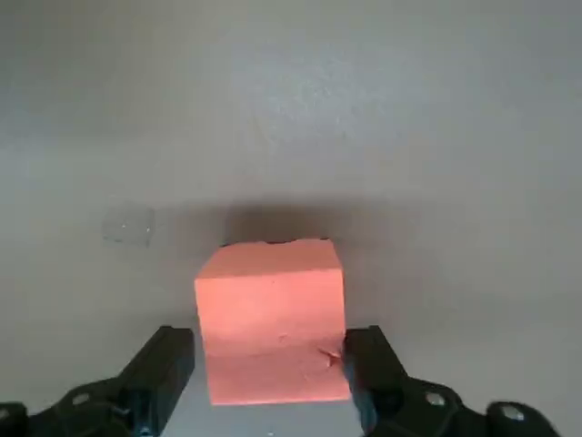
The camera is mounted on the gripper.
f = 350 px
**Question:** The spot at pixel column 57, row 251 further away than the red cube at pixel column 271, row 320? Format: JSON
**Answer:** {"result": true}

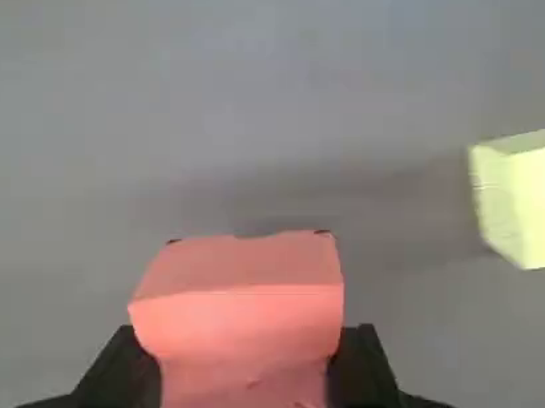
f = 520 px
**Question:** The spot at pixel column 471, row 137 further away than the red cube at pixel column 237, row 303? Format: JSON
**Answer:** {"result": true}

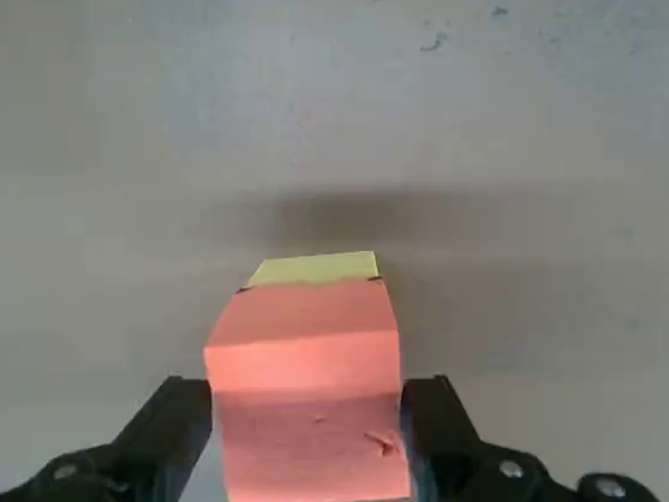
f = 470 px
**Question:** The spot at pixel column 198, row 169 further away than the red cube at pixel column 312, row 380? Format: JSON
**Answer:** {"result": true}

